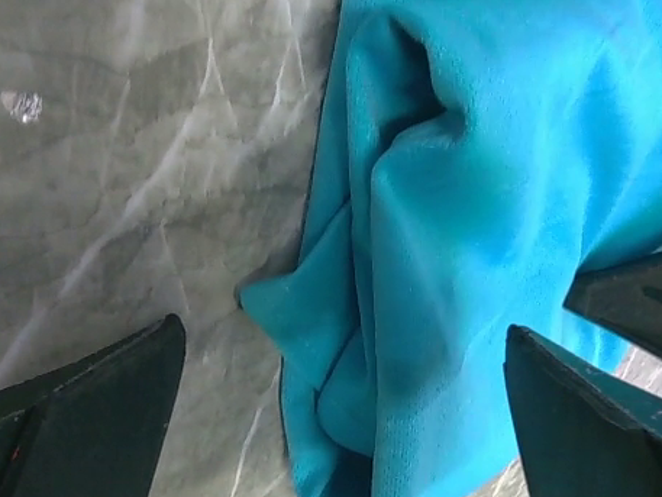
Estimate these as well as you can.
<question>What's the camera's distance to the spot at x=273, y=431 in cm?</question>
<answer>18.9cm</answer>
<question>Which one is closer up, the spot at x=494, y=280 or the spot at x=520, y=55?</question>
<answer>the spot at x=520, y=55</answer>
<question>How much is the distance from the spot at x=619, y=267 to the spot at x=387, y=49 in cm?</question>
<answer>16.3cm</answer>
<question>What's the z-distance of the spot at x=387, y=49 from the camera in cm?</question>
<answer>14.4cm</answer>
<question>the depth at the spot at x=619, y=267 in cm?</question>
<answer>24.5cm</answer>
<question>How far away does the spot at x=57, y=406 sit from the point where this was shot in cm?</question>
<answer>9.2cm</answer>
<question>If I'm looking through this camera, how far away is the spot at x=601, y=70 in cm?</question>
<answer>16.8cm</answer>
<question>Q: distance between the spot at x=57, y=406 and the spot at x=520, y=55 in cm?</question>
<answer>12.8cm</answer>
